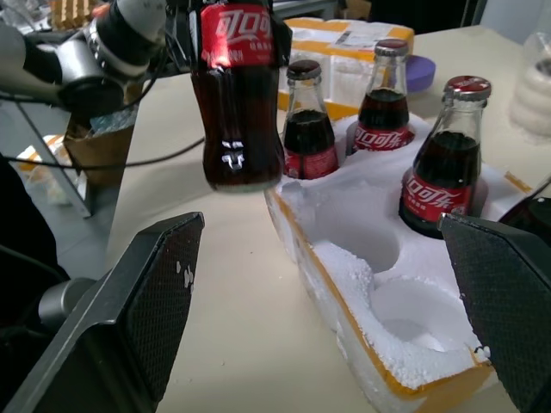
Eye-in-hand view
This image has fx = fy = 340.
Depth reading at the spot at column 450, row 131? -> 22.7 centimetres
Where along the depth axis is the crumbly matt styrofoam crate at column 379, row 344, counting from the camera? -> 18.3 centimetres
